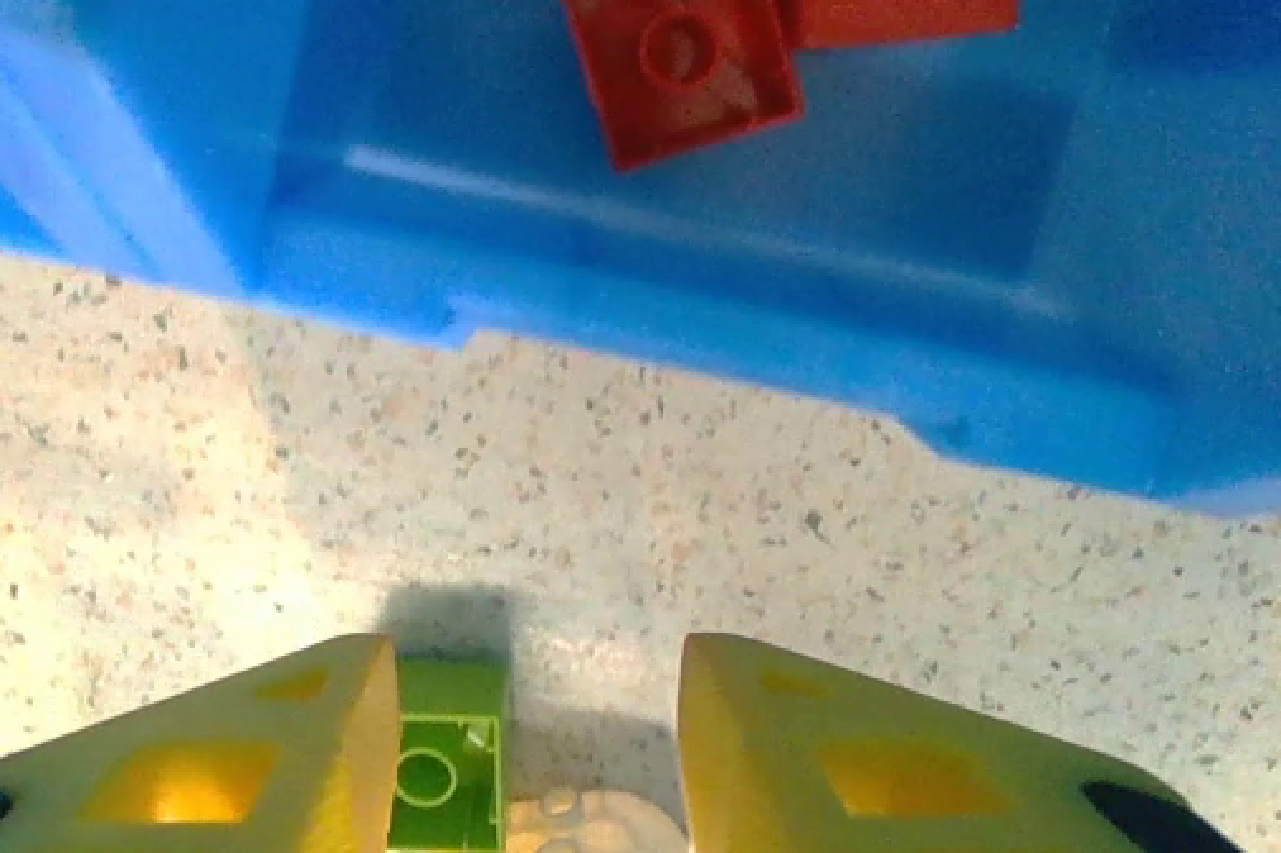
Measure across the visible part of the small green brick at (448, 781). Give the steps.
Real size ~ 3.7 cm
Endpoints: (446, 850), (454, 656)
Apparent size = sqrt((454 - 446)**2 + (850 - 656)**2) = 194 px
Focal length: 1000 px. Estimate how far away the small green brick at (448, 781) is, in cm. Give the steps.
Depth = focal length * real size / apparent size = 1000 * 3.7 / 194 = 19.1 cm
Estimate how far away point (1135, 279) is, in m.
0.147
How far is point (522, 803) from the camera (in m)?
0.217
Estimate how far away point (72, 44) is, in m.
0.082
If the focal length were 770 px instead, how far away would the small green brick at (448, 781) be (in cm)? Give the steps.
Depth = focal length * real size / apparent size = 770 * 3.7 / 194 = 14.7 cm
